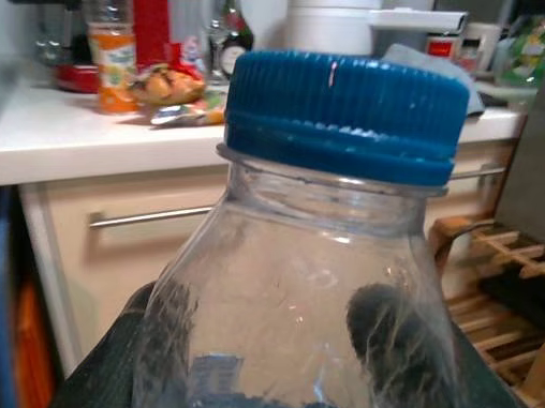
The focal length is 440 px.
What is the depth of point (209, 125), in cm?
50.3
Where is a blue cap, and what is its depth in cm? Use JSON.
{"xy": [343, 107], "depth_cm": 5.9}
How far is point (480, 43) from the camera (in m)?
0.875
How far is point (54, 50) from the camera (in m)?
0.769
